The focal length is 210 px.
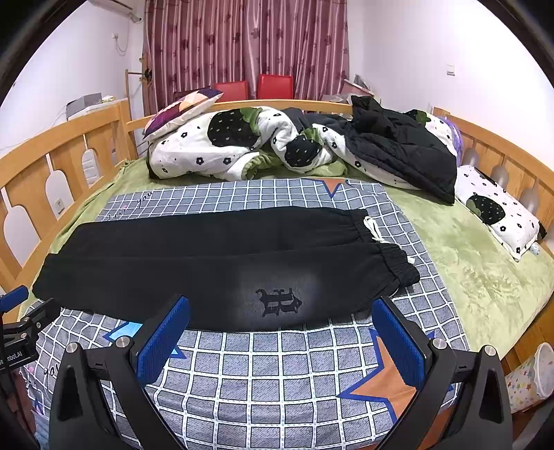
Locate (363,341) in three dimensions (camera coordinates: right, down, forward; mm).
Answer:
(129, 166, 288)

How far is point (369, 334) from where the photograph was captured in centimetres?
30.0

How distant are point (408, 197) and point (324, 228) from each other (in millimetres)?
438

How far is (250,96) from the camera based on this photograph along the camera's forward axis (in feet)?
6.224

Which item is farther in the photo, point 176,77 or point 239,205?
point 176,77

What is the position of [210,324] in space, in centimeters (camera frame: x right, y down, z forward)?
(-11.1, 13.9, 30.4)

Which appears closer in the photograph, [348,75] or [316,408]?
[316,408]

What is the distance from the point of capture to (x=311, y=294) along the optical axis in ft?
1.117

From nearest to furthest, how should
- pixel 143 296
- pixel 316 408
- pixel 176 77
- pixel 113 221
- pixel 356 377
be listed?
pixel 316 408 < pixel 356 377 < pixel 143 296 < pixel 113 221 < pixel 176 77

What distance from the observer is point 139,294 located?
32.0cm

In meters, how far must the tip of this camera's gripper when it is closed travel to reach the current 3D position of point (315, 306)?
0.215

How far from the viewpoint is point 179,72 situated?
1.607 metres

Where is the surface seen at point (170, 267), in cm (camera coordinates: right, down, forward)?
(-21.0, 6.1, 36.4)

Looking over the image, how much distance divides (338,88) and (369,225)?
2358 mm

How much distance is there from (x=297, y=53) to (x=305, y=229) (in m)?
2.329

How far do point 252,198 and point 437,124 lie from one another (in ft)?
3.407

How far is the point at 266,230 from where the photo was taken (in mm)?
493

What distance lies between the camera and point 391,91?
147.1 centimetres

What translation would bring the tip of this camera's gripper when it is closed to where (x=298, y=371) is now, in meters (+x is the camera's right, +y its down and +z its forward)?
(0.024, 0.153, 0.126)

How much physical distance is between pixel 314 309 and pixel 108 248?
0.532m

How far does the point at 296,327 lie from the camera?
1.040 feet

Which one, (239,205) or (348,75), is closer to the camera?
(239,205)

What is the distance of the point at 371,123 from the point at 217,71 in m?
1.890

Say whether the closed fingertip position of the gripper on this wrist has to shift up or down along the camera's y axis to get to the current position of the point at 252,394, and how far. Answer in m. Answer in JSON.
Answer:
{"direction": "down", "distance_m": 0.174}

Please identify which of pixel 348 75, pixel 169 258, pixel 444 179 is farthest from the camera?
pixel 348 75

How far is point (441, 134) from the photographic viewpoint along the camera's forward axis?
767 millimetres

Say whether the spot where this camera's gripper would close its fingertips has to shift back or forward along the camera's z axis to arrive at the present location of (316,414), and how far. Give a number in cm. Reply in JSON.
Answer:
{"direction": "forward", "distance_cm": 7.0}
